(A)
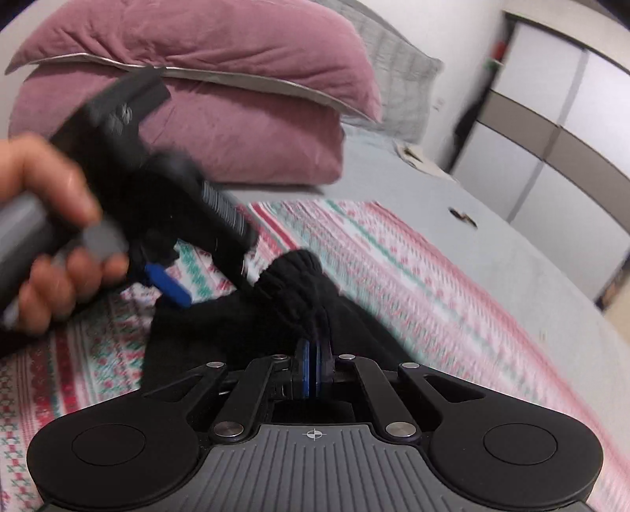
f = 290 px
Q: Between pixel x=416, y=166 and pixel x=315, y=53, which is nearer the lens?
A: Pixel x=315, y=53 is the nearer one.
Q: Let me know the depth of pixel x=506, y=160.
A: 1.66 m.
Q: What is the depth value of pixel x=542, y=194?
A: Looks like 1.49 m.
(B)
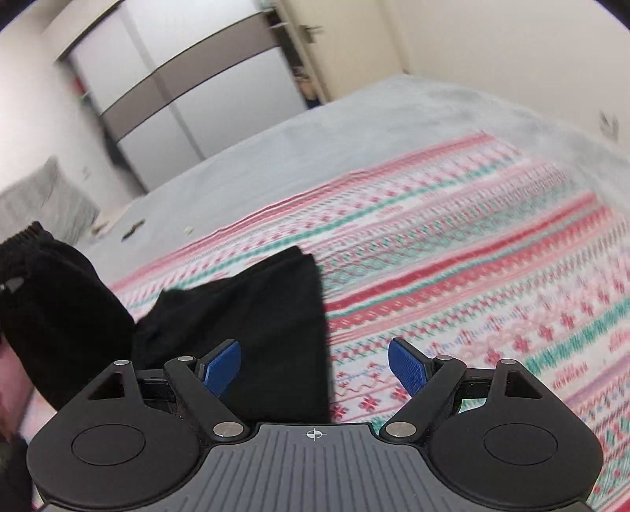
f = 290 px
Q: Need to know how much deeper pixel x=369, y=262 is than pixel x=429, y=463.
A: Pixel x=369, y=262 is farther by 0.29 m.
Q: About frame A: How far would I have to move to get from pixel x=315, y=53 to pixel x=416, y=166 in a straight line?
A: 0.98 m
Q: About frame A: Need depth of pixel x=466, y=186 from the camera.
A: Approximately 1.94 m.
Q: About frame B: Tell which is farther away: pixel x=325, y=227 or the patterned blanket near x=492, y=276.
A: Pixel x=325, y=227, it's more distant.
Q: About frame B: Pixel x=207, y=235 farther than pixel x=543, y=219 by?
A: Around 0.31 m deeper.
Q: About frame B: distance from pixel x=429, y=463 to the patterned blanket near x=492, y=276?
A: It's about 0.27 m.
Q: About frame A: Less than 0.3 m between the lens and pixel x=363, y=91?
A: no
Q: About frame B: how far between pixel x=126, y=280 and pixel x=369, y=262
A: roughly 0.59 m
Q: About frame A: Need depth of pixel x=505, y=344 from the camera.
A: Roughly 0.38 m from the viewpoint.
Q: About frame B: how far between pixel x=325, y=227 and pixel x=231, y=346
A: 0.33 m or so.
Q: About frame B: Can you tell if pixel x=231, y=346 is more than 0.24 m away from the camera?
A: no
